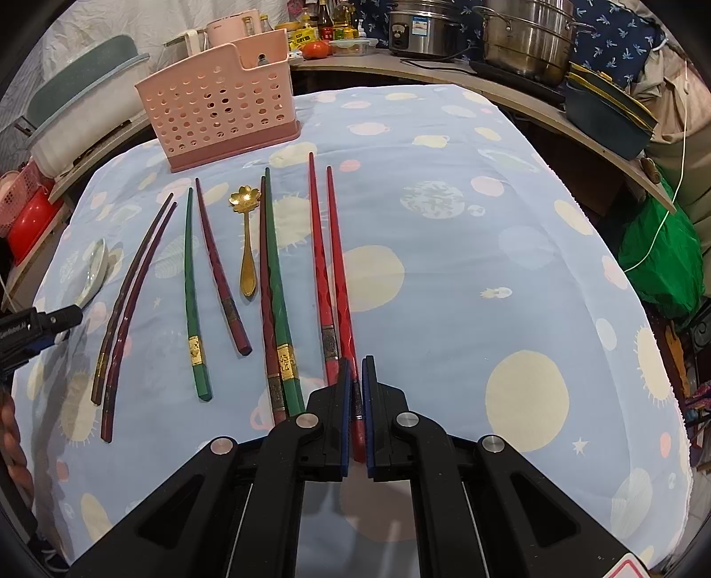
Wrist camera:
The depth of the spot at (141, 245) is 20.6 cm.
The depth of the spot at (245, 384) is 13.6 cm.
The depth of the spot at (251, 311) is 16.2 cm.
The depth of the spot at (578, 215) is 18.9 cm.
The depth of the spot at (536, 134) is 47.3 cm.
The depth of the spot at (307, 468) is 6.2 cm.
